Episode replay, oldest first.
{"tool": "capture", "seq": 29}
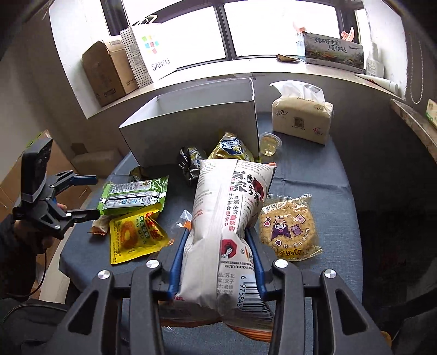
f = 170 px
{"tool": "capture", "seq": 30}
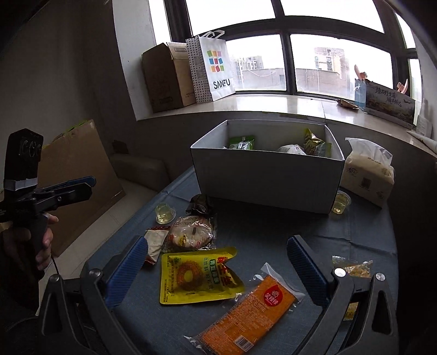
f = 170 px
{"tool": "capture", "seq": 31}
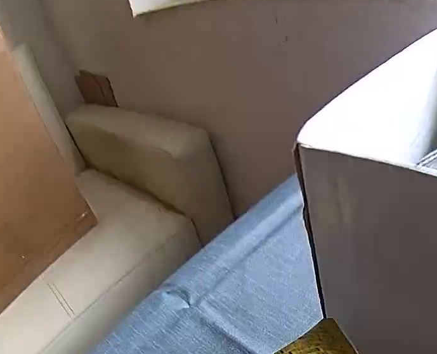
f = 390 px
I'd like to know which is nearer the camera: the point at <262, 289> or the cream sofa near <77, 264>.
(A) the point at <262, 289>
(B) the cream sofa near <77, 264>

A

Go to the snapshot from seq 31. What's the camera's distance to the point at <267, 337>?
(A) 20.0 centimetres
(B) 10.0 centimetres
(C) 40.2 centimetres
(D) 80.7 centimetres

A

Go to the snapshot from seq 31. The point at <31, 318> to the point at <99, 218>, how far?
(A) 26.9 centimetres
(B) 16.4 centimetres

A

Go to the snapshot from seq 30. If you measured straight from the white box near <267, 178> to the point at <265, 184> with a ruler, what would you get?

1.6 centimetres

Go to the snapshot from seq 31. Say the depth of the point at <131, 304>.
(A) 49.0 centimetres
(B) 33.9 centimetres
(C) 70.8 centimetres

C

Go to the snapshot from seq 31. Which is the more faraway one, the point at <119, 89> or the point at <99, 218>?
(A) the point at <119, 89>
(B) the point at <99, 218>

A

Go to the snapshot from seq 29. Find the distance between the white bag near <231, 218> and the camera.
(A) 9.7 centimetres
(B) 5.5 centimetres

A

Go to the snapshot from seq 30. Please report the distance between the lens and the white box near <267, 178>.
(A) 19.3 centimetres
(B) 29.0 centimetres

B

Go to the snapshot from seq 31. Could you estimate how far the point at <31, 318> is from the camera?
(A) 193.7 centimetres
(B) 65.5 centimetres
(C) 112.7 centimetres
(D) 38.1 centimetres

B

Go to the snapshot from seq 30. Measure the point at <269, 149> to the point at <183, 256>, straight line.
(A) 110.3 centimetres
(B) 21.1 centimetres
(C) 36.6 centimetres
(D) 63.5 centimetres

C

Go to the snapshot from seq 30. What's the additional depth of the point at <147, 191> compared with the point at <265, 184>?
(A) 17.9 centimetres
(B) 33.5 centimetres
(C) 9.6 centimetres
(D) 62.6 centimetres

D

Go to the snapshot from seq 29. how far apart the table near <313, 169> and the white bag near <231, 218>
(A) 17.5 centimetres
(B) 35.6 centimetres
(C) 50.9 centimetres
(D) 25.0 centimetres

D

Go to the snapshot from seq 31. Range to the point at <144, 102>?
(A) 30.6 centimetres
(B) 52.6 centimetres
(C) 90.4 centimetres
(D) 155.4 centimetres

C

